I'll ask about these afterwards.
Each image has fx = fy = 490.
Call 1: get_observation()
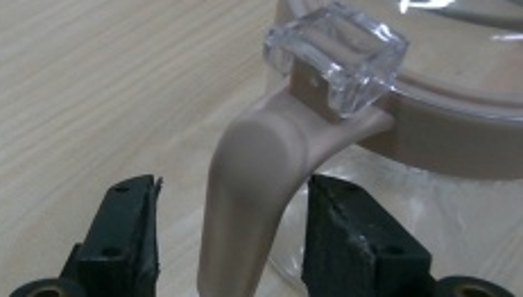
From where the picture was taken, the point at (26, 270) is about 0.158m away.
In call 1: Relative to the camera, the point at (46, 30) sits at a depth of 0.244m.
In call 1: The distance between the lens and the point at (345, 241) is 0.085m.
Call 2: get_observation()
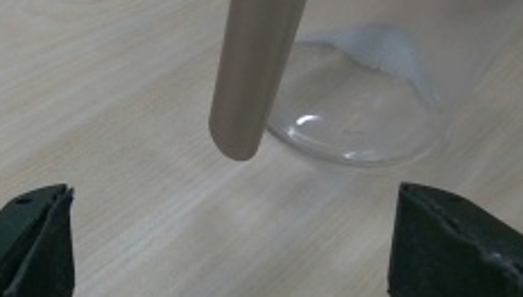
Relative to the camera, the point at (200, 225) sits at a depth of 0.152m.
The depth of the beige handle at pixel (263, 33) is 0.113m.
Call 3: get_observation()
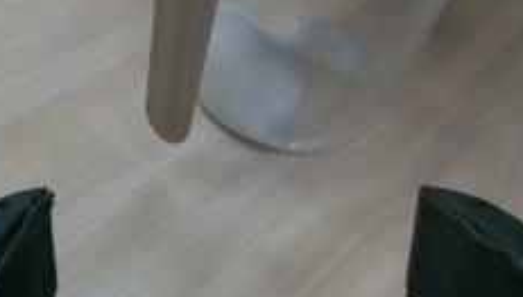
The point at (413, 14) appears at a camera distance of 0.147m.
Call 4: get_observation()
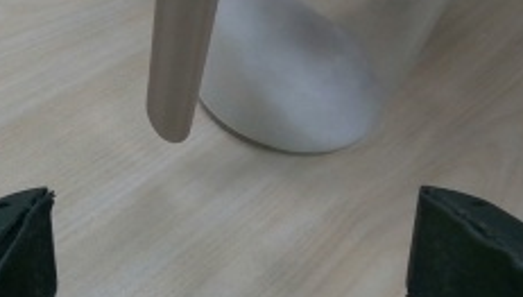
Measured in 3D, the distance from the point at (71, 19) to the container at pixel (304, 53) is 0.115m.
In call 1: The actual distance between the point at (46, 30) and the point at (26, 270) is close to 0.137m.
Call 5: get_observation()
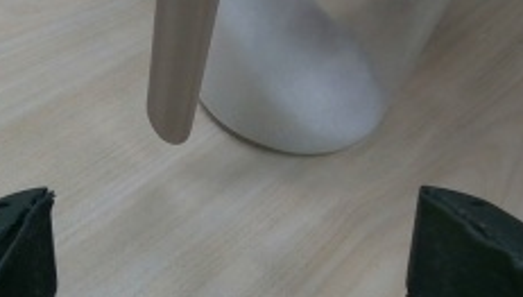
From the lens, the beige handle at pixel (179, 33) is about 0.121m away.
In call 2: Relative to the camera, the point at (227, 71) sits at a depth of 0.126m.
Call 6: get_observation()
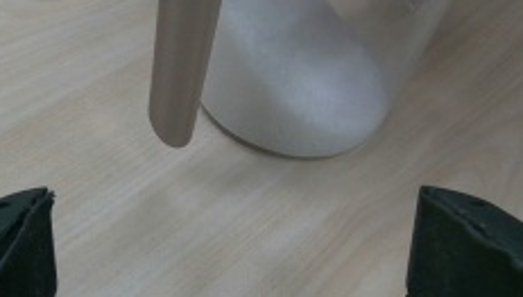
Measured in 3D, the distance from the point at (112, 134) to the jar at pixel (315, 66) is 0.076m.
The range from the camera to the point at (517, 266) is 0.073m.
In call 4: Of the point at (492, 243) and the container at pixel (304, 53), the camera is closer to the point at (492, 243).
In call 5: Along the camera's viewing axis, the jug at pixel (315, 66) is 0.156m out.
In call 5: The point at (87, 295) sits 0.133m from the camera.
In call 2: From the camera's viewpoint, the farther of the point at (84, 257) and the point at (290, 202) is the point at (290, 202).
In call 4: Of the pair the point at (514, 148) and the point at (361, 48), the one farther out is the point at (514, 148).
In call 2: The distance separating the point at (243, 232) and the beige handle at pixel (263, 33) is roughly 0.066m.
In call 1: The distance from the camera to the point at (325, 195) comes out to 0.097m.
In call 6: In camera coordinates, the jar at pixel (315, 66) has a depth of 0.156m.
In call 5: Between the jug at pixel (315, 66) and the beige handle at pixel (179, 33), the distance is 0.050m.
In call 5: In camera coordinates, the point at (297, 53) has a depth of 0.152m.
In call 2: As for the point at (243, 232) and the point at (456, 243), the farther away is the point at (243, 232).
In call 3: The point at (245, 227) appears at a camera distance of 0.159m.
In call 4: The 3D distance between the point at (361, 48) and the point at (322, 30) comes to 0.014m.
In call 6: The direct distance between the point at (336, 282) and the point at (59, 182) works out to 0.095m.
